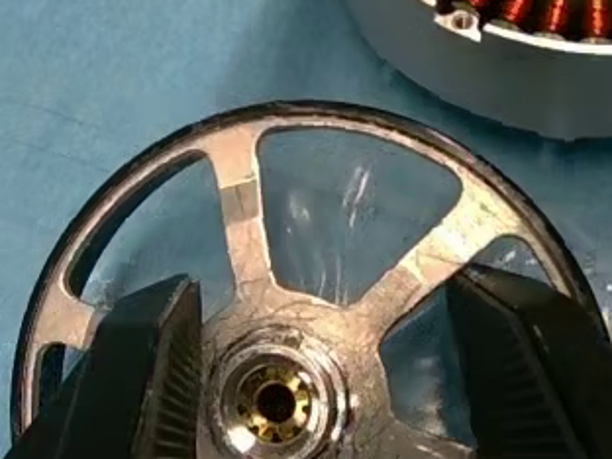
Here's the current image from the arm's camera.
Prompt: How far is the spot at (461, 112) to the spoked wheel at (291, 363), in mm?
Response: 63

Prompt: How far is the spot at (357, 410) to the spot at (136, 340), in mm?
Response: 32

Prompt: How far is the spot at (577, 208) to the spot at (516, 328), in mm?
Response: 53

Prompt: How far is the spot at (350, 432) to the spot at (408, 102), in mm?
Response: 67

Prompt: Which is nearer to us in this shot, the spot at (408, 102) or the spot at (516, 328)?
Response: spot at (516, 328)

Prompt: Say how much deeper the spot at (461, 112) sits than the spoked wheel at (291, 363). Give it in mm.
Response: 39

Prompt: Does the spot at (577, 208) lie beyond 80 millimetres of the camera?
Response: yes

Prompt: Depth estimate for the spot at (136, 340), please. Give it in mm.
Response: 83

